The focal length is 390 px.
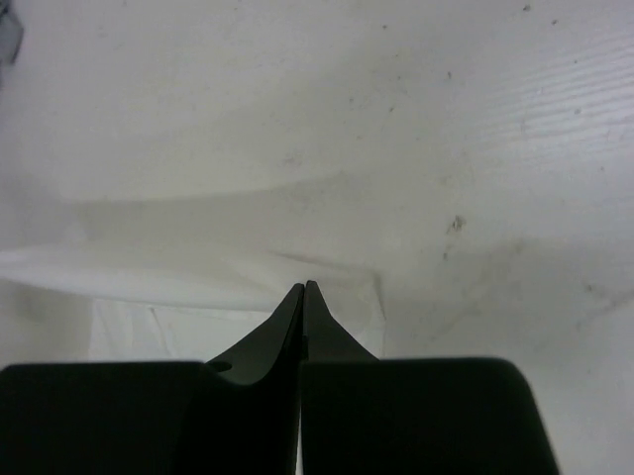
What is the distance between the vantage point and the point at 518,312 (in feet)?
0.657

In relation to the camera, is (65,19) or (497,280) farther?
(65,19)

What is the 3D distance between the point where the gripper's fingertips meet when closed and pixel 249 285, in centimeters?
15.2

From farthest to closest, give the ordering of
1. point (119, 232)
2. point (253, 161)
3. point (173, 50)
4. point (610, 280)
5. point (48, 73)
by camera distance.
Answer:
point (48, 73)
point (119, 232)
point (173, 50)
point (253, 161)
point (610, 280)

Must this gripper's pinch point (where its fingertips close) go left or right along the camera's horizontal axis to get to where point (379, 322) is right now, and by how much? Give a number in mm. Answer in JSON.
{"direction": "right", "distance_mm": 43}

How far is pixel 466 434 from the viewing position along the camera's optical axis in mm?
29

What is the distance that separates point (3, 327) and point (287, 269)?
51.1 cm

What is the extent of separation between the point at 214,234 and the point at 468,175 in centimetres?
19.2

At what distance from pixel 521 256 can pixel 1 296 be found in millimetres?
646

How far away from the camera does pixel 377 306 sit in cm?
24.1

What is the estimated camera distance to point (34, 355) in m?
0.501

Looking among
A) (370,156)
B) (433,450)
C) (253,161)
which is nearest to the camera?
(433,450)

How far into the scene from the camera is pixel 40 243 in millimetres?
463

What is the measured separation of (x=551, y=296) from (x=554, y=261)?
0.057 feet

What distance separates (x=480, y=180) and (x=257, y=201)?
151mm

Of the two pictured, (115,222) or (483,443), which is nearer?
(483,443)

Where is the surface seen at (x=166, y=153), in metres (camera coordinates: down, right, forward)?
(-0.074, -0.128, 0.327)

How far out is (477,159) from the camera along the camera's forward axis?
203 mm

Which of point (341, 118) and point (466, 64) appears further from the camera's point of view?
point (341, 118)

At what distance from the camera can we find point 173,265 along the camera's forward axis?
333 millimetres

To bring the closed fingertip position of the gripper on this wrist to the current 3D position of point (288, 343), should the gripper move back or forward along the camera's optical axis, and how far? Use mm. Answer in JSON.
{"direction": "back", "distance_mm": 58}

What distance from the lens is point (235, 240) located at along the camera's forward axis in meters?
0.296

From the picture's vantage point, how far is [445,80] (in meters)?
0.207

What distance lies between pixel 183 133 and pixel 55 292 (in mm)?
285

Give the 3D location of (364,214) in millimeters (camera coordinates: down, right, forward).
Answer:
(-16, 28, 239)

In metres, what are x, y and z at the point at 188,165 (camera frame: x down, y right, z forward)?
(-0.061, -0.105, 0.315)

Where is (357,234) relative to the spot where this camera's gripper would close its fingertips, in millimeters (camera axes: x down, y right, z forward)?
(-24, 29, 94)
